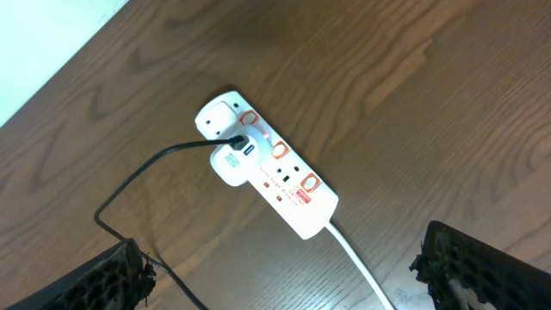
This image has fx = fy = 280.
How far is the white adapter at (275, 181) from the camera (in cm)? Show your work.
Real size ≈ 20.6 cm
Opposite edges: (203, 108), (321, 228)
Size in the image = √((321 − 203)² + (228 − 108)²) = 168 px
Distance from the camera = focal length × real size ÷ size in the image = 280 × 20.6 ÷ 168 = 34.3 cm
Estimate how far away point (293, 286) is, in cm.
35.2
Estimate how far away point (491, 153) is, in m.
0.34
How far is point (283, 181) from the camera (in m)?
0.34
